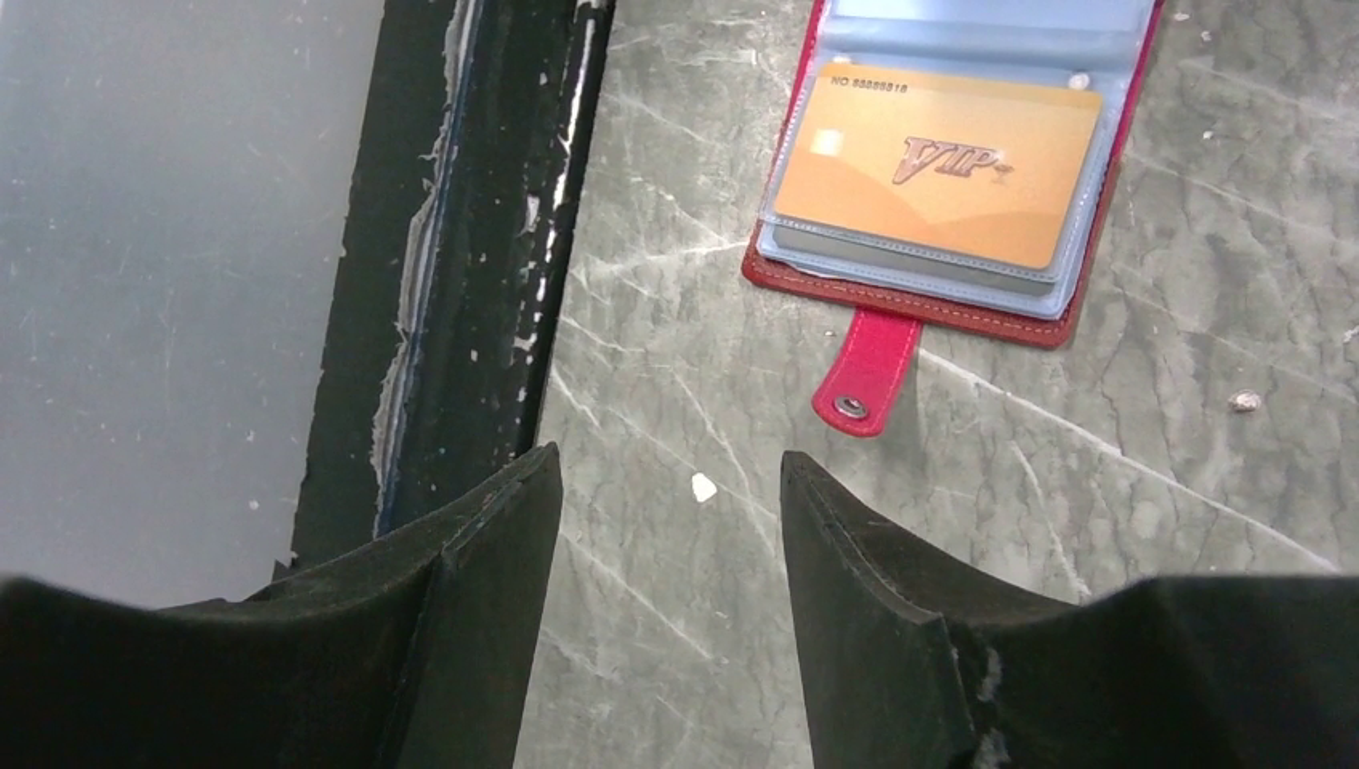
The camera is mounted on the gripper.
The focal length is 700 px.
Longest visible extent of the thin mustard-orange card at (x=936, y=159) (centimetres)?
8.5 cm.
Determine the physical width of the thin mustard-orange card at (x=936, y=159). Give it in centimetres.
5.3 cm.
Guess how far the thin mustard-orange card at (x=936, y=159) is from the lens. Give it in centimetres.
21.2 cm.
